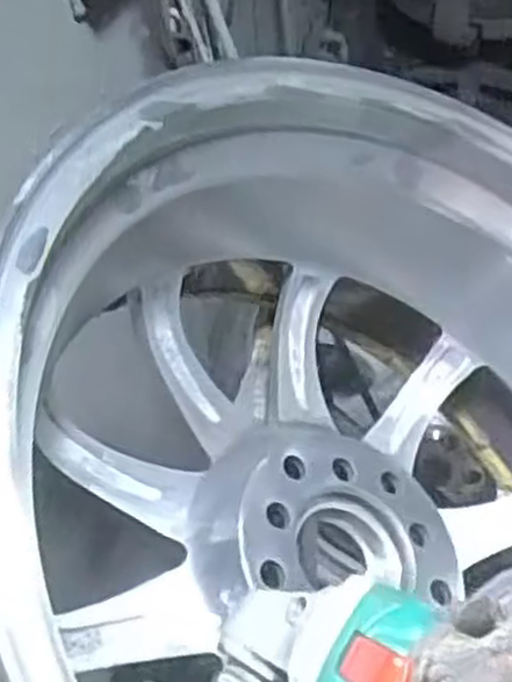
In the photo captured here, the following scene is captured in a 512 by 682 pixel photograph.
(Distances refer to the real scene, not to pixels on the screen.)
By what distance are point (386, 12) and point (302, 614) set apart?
148.9 centimetres

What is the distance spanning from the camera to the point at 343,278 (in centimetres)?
59.7

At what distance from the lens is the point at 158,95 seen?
1.376ft

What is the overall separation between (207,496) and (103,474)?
0.196 ft

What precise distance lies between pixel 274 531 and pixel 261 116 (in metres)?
0.22

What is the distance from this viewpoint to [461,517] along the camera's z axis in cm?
58.8

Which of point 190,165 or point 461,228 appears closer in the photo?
point 190,165

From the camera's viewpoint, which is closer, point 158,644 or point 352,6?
point 158,644

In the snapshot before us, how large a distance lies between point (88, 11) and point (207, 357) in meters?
0.79

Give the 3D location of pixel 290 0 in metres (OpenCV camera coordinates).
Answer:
(0.051, -0.492, 1.236)

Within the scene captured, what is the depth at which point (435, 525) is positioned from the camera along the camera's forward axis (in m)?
0.53

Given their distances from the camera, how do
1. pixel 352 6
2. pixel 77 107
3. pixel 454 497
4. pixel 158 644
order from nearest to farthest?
pixel 158 644
pixel 77 107
pixel 454 497
pixel 352 6

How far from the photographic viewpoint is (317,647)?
37.5cm

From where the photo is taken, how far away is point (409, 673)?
35.0 centimetres

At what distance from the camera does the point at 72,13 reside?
672 mm

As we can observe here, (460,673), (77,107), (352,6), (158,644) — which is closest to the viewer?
(460,673)

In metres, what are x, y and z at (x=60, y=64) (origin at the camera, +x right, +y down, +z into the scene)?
(-0.156, -0.221, 0.681)

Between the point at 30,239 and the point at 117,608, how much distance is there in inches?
8.08

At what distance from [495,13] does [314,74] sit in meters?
1.39

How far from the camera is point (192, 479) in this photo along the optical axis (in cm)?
50.4

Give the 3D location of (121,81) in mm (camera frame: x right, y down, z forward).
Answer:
(-119, -229, 756)

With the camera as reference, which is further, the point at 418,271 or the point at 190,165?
the point at 418,271

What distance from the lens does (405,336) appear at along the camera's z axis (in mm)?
644
